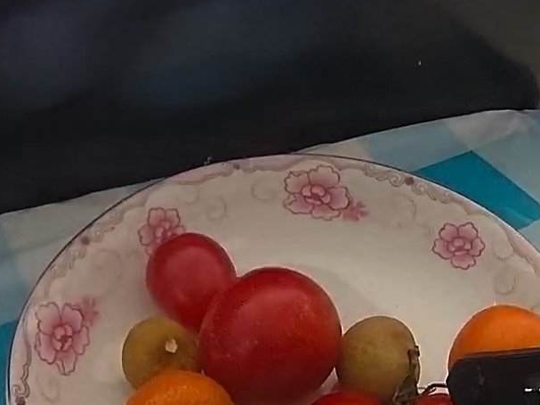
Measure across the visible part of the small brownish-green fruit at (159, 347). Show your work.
Physical size ~ 2.3 cm
Edge pixels: (121, 359), (195, 337)
Size in the image = sqrt((195 - 121)**2 + (359 - 337)**2) = 77 px
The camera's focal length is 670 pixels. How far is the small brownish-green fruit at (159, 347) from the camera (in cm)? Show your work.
Distance from the camera = focal length * physical size / size in the image = 670 * 2.3 / 77 = 20.0 cm
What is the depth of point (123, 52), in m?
0.240
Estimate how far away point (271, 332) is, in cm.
18.3
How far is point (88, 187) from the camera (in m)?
0.280
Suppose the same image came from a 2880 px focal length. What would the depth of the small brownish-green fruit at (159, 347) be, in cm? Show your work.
Distance from the camera = focal length * physical size / size in the image = 2880 * 2.3 / 77 = 86.0 cm
